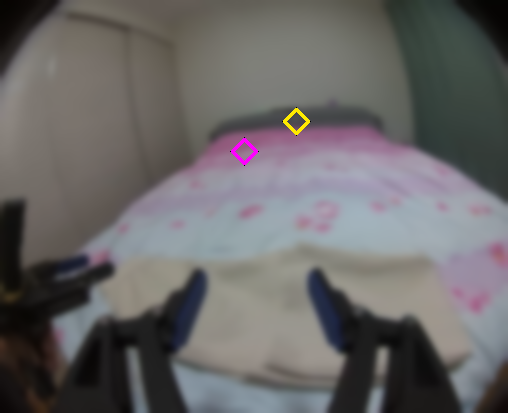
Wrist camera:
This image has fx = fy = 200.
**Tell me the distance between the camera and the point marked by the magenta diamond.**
138.5 centimeters

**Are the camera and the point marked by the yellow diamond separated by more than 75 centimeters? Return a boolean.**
true

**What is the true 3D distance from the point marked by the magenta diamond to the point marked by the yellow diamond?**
85.5 centimeters

